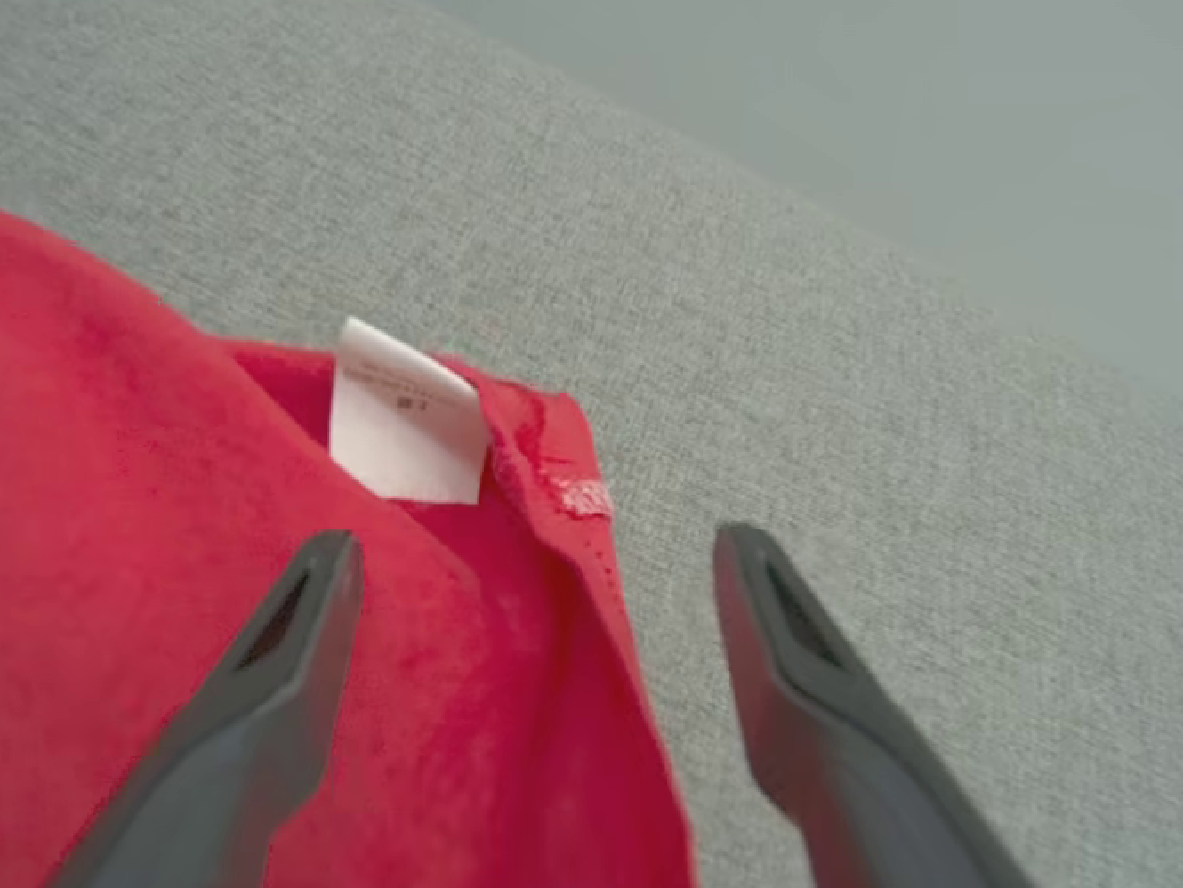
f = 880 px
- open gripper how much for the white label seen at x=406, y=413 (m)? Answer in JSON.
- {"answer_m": 0.025}
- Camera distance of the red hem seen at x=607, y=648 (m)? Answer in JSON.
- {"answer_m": 0.135}
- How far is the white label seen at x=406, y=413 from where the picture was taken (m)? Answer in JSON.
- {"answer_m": 0.139}
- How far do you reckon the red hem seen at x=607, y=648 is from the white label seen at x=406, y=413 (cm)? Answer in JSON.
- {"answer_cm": 4.8}
